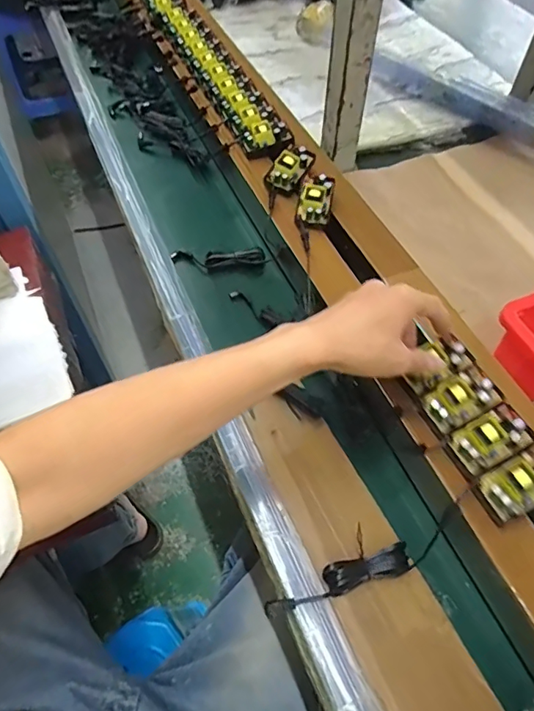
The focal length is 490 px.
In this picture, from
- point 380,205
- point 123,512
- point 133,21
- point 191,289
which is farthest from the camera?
point 123,512

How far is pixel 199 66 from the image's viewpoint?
0.77m

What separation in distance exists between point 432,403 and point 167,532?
2.919 feet

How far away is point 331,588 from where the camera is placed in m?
0.41

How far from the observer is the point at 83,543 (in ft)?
3.15

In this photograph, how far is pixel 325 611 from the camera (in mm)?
410

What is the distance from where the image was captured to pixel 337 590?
16.27 inches

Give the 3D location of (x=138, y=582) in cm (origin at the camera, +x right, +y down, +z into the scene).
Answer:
(-28.6, 50.4, 108.3)

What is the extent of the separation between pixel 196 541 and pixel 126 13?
1.11 meters

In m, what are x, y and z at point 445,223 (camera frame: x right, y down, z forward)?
(0.256, -0.190, 0.700)

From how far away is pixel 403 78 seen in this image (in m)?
0.84

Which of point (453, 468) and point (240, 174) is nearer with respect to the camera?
point (453, 468)

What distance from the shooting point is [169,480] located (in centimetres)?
122.5

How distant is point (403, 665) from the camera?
410 mm

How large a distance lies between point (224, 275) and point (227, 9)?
72.0 centimetres

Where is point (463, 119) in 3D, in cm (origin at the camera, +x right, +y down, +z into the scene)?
(32.4, -38.9, 80.3)

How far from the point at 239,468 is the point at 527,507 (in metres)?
0.25

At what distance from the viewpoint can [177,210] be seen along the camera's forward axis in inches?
28.13

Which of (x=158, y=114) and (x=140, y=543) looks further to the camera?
(x=140, y=543)

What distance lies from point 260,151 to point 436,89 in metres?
0.37

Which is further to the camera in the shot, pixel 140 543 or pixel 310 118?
pixel 140 543

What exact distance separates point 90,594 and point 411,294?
995 mm

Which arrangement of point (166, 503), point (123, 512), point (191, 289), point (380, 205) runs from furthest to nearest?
point (166, 503) → point (123, 512) → point (380, 205) → point (191, 289)
